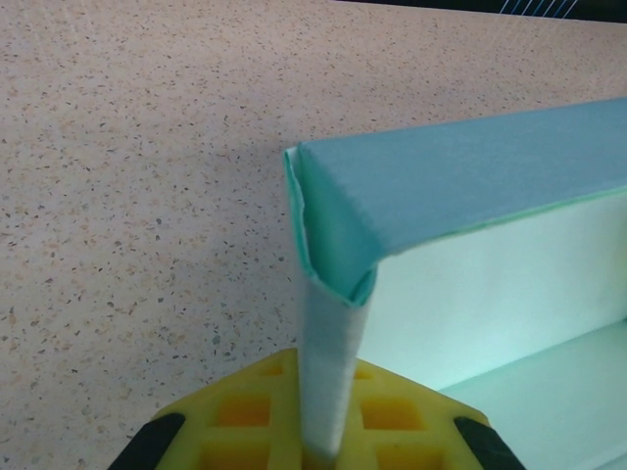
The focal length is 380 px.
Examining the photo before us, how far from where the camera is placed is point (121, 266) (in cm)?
21.9

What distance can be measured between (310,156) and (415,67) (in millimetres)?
364

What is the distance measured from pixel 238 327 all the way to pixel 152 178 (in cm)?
11.7

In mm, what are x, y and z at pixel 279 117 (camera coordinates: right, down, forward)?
(-27, -93, 306)

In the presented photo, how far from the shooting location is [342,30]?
38.8 centimetres

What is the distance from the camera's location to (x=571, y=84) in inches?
16.75

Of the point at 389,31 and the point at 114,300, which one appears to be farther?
the point at 389,31

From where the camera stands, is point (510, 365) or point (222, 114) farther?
point (222, 114)

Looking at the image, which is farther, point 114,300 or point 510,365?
point 114,300

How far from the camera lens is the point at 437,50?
406mm

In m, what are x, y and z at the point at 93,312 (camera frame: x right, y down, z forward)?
(-0.118, 0.042, 0.203)

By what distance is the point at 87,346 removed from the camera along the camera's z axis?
19.4cm

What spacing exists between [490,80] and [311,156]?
405mm

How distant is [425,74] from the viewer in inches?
14.84

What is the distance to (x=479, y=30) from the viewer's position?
1.465 ft

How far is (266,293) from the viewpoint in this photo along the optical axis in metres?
0.23

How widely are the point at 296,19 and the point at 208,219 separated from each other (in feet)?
0.83

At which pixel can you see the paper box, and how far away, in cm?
(470, 186), 5.8 cm
